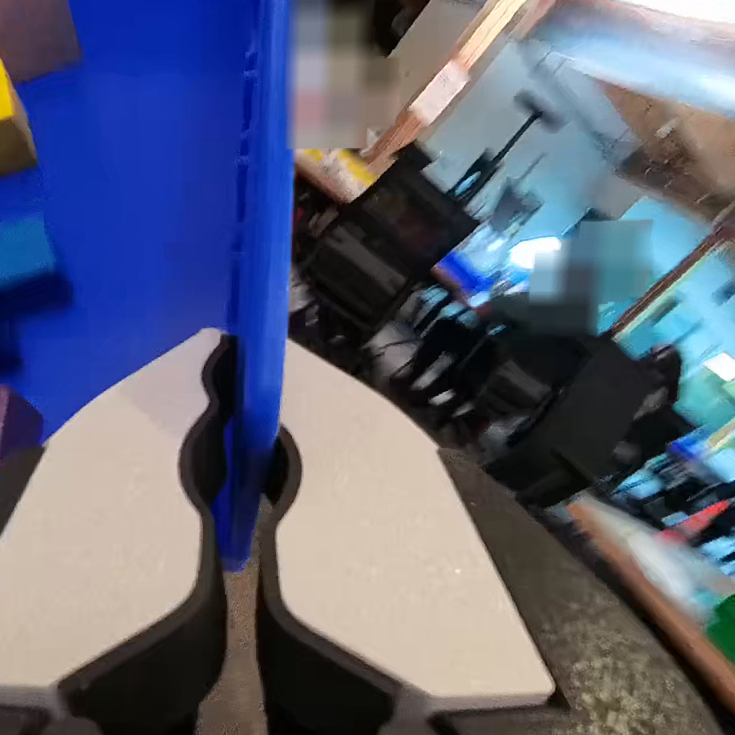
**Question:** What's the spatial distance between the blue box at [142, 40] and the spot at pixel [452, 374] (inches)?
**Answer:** 145.2

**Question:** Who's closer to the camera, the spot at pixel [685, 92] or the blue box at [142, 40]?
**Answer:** blue box at [142, 40]

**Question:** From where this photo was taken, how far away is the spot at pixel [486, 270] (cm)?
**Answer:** 413.6

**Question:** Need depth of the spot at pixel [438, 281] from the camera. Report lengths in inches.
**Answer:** 125.3

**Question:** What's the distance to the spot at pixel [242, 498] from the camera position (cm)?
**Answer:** 10.9

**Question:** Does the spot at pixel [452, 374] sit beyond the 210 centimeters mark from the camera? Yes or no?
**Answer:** yes

